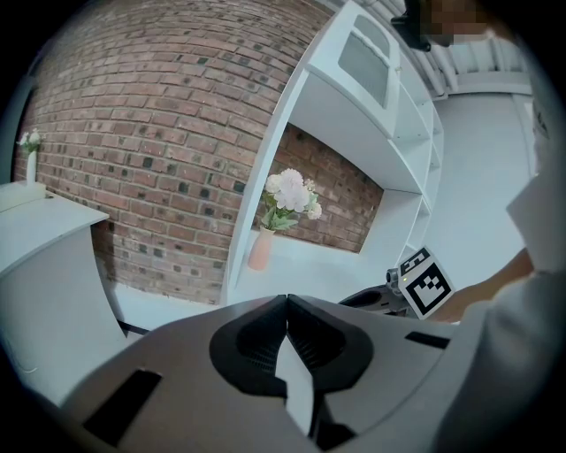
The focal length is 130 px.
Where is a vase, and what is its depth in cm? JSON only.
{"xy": [260, 249], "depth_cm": 37.9}
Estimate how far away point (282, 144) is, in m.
0.495
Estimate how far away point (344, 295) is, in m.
0.407
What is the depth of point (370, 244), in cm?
69.1
